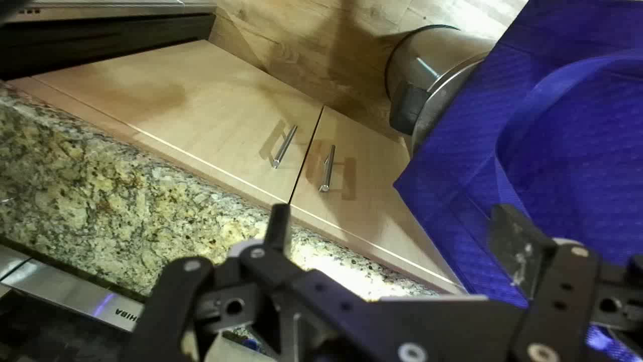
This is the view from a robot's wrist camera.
The camera sees the purple bag at [577, 165] at a depth of 350mm.
Along the camera's viewing axis, the point at [545, 259] is 125mm out.
The camera sees the point at [627, 304] at a depth of 112mm.
Of the point at [99, 66] and the point at [31, 136], the camera is closer to the point at [31, 136].
The 3D distance between the point at [50, 148] and the purple bag at [577, 165] comes to 567mm.
Along the camera's viewing axis, the point at [50, 148] is 431mm out.
From the point at [99, 66] to the point at [371, 193] it is 545mm.
